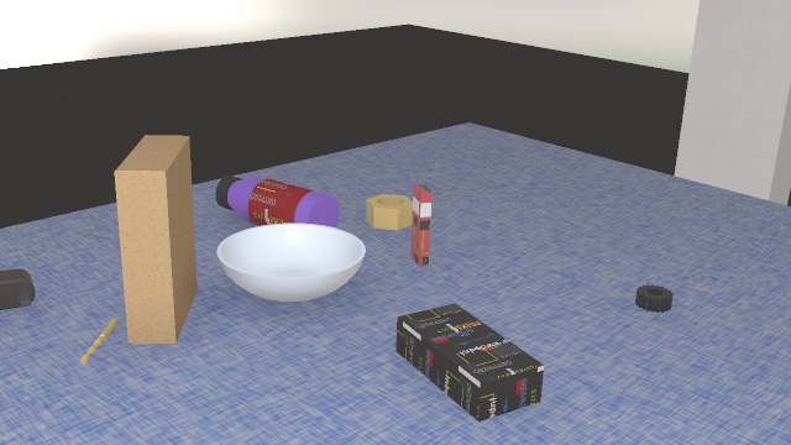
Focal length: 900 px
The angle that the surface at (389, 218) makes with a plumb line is 0°.
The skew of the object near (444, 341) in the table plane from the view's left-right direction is 60°.
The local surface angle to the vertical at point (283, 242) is 35°.
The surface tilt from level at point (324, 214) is 90°.
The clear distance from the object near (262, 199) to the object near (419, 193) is 77 millimetres.
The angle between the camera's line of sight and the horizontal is 20°.
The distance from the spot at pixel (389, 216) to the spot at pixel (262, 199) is 114 millimetres.
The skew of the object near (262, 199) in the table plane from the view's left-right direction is 35°.
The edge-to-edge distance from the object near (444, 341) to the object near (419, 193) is 125 millimetres.
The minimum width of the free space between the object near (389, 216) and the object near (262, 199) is 36 millimetres.
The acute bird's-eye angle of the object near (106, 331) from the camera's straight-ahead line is 3°.
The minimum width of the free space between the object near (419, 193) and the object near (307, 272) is 53 millimetres.
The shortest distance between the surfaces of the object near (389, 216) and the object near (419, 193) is 61 millimetres.
